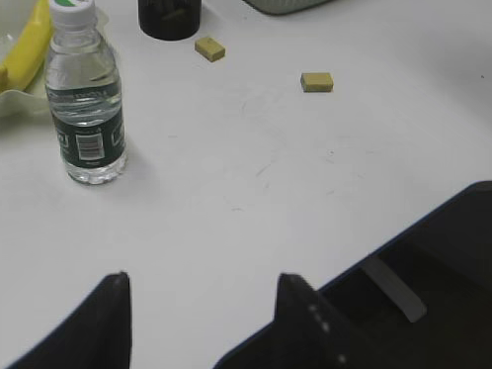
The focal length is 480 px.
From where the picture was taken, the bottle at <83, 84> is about 36.0 centimetres away.
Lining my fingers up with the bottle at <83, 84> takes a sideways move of 8.4 centimetres left.
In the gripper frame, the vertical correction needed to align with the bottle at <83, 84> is 0.7 centimetres up.
